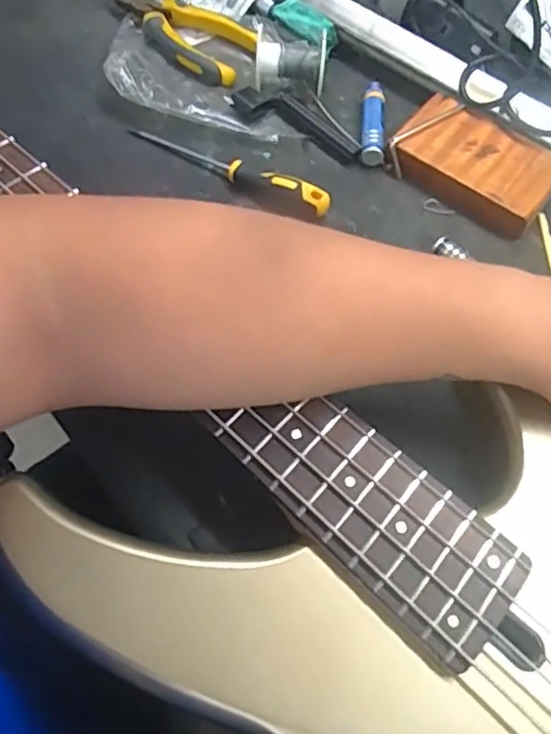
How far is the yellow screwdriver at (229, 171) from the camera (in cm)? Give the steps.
Edges: (131, 135), (330, 198)
Actual size parallel to the image plane ~ 15.9 cm
Apparent size = sqrt((330 - 131)**2 + (198 - 135)**2) = 209 px
Focal length ~ 630 px
Distance = focal length * actual size / apparent size = 630 * 15.9 / 209 = 47.9 cm
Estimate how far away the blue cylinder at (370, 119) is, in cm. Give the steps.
Edges: (374, 81), (371, 167)
Actual size parallel to the image plane ~ 7.0 cm
Apparent size = sqrt((374 - 371)**2 + (167 - 81)**2) = 86 px
Distance = focal length * actual size / apparent size = 630 * 7.0 / 86 = 51.3 cm
